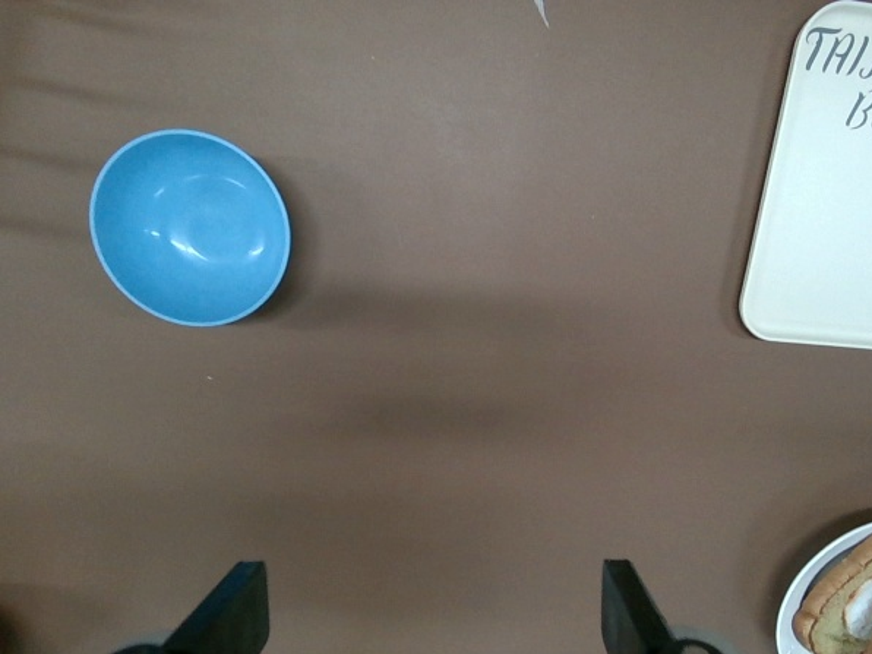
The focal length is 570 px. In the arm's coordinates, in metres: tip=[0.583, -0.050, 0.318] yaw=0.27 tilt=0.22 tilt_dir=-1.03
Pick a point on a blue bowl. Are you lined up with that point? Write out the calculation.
Blue bowl: pixel (190, 223)
Where the gripper would land: (436, 319)
Gap right in the image ≈ -0.182 m
Gap up in the image ≈ 0.085 m
Image right, in the arm's axes = (cos(yaw), sin(yaw)) = (cos(0.27), sin(0.27)) = (0.964, 0.267)
Image up, in the arm's axes = (-sin(yaw), cos(yaw)) = (-0.267, 0.964)
Move = gap right × image right + gap up × image up = -0.182 × (0.964, 0.267) + 0.085 × (-0.267, 0.964) = (-0.198, 0.033) m
New position = tip + move = (0.583, -0.050) + (-0.198, 0.033) = (0.385, -0.017) m
Length of the move = √((-0.198)² + 0.033²) = 0.201 m
Lined up (within 0.02 m)? 0.201 ≥ 0.02, so no
